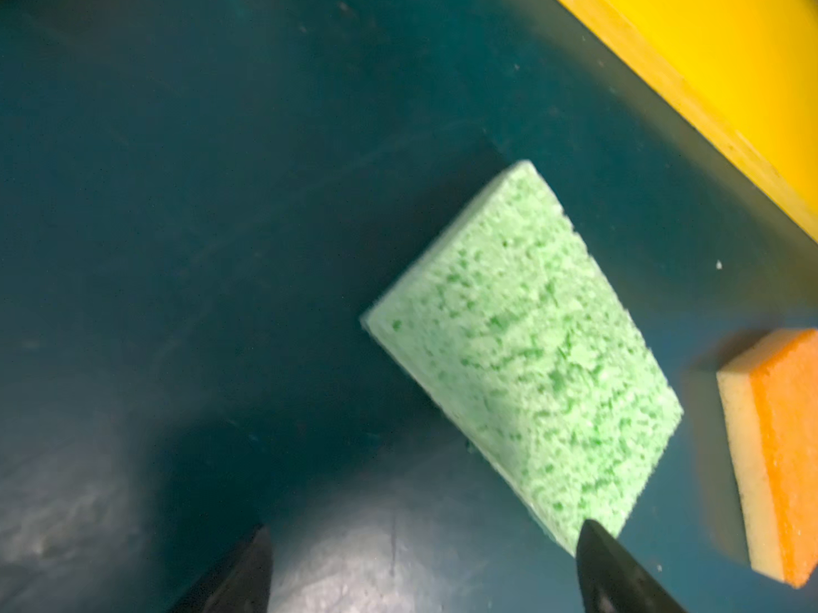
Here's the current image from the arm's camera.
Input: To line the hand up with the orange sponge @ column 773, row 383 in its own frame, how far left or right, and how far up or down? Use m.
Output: 0.181 m right, 0.021 m down
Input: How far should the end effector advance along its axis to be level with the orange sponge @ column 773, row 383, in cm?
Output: around 9.5 cm
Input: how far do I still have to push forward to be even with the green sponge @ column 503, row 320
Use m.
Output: around 0.037 m
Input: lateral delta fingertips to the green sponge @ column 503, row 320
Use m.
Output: 0.025 m right
